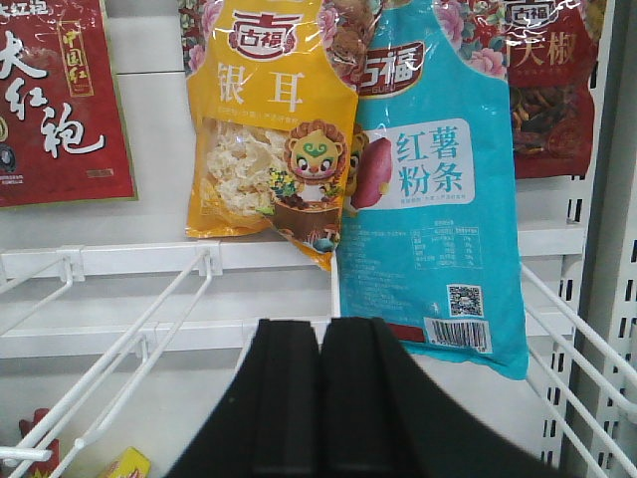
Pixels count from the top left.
what depth is the spot at pixel (394,82) at
A rough figure will do.
17 inches
Estimate the camera's range to the spot at pixel (45,364). A rough figure will do.
24 inches
Depth to the spot at pixel (12,21), please. A rough figure will do.
18 inches
Farther one, the spot at pixel (537,386) or the spot at pixel (417,271)?
the spot at pixel (537,386)
